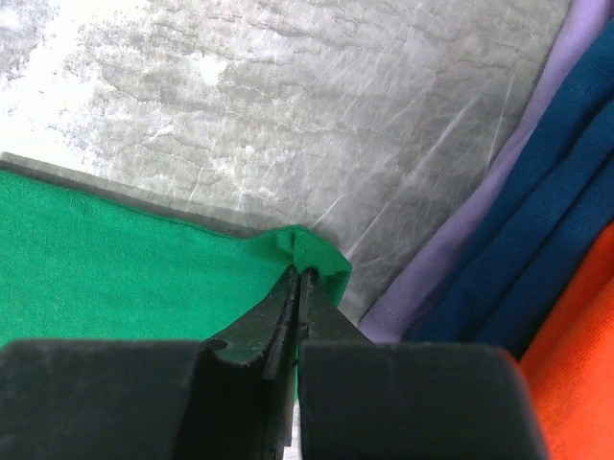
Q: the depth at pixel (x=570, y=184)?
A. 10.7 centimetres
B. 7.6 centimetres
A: A
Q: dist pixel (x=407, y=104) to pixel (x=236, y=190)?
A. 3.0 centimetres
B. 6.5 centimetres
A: B
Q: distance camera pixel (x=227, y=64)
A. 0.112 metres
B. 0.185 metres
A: A
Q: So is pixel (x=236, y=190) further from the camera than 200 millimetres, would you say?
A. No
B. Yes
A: A
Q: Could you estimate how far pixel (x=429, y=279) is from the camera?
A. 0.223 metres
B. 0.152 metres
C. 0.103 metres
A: B
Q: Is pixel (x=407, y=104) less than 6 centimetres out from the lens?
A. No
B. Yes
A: A
